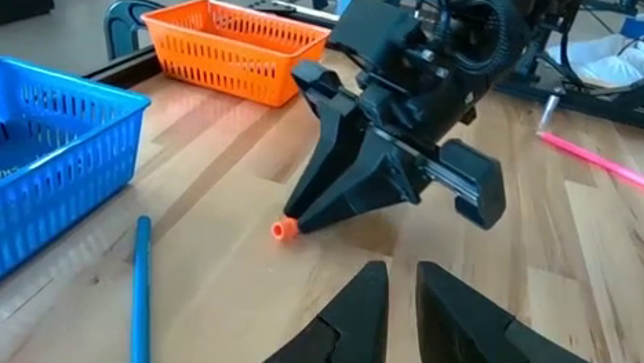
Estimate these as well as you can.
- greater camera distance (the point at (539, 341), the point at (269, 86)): point at (269, 86)
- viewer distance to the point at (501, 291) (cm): 26.6
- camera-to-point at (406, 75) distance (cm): 24.7
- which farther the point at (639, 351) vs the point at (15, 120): point at (15, 120)
